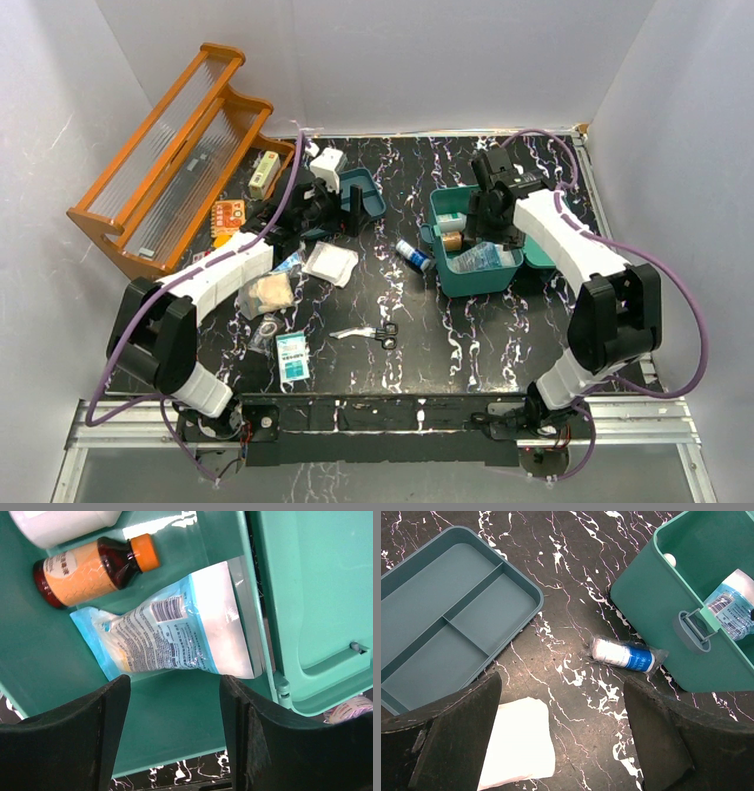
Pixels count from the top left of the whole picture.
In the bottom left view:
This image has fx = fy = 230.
* **breadth of the orange cap at x=145, y=552:** 0.018 m
* **dist the orange cap at x=145, y=552 to the white bottle at x=64, y=523:** 0.061 m
